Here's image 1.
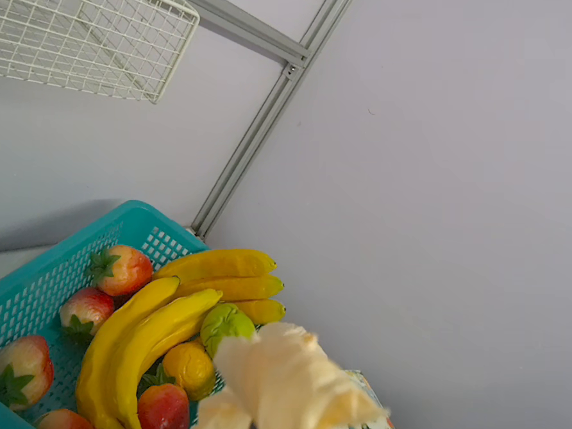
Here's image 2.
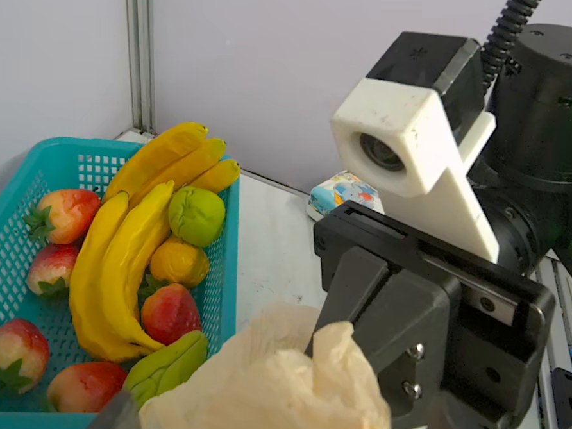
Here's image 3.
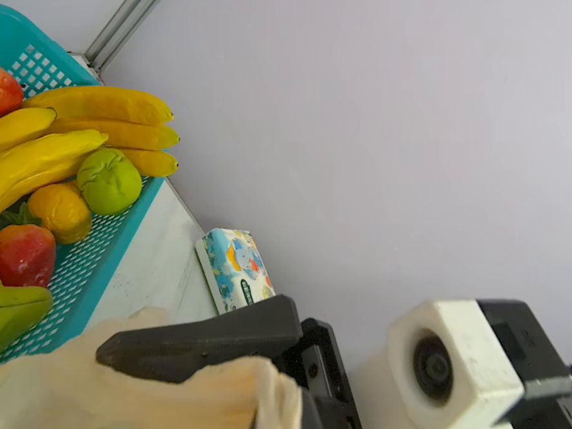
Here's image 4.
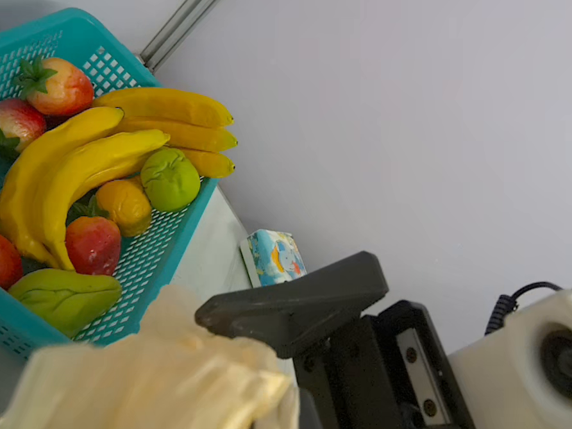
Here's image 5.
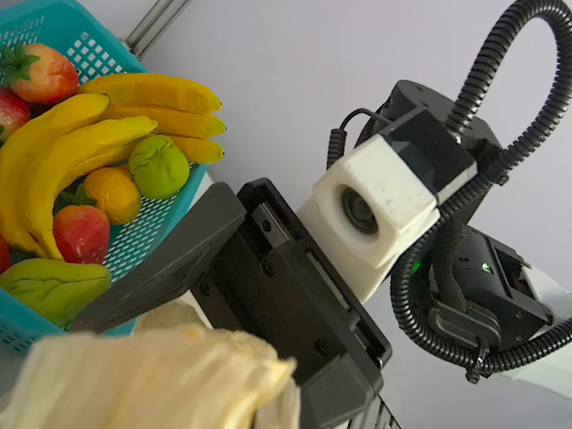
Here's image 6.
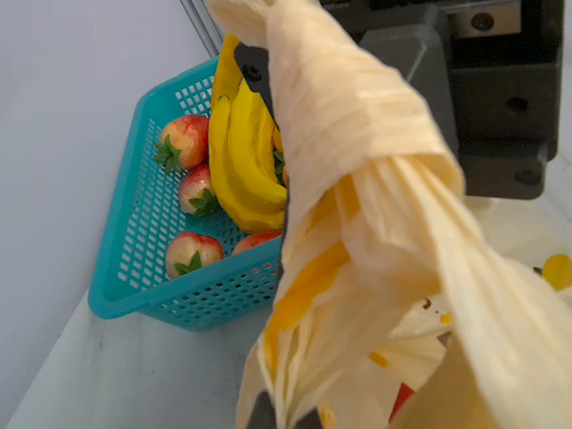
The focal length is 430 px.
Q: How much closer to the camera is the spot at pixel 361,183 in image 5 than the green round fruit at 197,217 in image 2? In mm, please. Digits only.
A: 354
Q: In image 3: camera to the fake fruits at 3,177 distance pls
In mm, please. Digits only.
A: 410
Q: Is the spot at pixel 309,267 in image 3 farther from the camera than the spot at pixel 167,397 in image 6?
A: Yes.
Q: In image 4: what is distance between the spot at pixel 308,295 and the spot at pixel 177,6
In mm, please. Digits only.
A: 709
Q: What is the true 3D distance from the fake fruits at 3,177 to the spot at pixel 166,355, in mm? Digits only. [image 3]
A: 346
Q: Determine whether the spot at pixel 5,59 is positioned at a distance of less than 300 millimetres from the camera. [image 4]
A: No.
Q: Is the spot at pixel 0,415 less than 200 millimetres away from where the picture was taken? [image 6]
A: No.
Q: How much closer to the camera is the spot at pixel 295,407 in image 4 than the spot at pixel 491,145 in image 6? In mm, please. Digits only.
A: 52
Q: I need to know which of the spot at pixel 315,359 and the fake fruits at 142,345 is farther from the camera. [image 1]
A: fake fruits at 142,345
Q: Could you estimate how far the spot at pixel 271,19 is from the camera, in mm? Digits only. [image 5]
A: 697
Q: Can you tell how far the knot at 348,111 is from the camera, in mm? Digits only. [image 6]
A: 77
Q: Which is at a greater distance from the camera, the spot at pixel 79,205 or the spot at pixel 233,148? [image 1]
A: spot at pixel 233,148
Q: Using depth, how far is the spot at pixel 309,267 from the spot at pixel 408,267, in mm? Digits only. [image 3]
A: 167
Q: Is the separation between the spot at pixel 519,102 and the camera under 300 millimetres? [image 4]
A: No.
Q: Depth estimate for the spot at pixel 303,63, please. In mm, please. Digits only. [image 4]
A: 708
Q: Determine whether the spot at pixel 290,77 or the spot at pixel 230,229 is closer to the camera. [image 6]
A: spot at pixel 290,77
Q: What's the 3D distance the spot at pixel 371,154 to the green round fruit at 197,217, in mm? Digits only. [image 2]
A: 385
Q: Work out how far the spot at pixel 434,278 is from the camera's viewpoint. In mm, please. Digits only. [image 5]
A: 256
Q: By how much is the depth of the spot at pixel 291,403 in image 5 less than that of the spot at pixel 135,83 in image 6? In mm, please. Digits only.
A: 558
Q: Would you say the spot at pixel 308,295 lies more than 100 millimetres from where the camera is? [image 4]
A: Yes.
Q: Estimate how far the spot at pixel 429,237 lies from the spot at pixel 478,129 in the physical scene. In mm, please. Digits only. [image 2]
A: 51
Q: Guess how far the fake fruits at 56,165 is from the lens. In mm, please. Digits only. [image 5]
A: 422
